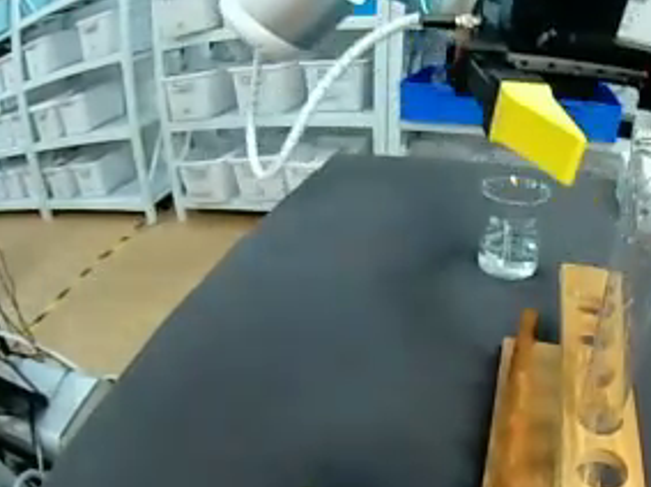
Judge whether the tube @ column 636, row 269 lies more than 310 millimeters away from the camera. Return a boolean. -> False
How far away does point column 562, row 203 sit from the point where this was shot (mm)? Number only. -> 576
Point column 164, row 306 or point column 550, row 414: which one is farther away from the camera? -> point column 164, row 306
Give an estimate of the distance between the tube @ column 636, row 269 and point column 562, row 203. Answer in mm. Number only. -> 490
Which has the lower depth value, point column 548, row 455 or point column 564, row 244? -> point column 548, row 455
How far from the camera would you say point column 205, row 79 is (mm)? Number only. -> 2152
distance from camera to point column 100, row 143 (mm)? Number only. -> 3035
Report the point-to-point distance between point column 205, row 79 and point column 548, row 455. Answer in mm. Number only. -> 2231
